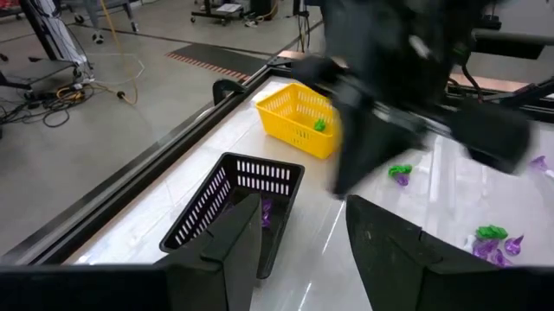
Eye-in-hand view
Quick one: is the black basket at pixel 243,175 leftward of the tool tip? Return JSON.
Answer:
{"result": true}
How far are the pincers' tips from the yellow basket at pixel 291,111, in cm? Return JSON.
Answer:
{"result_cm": 44}
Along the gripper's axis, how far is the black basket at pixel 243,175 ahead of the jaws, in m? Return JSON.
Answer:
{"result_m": 0.26}
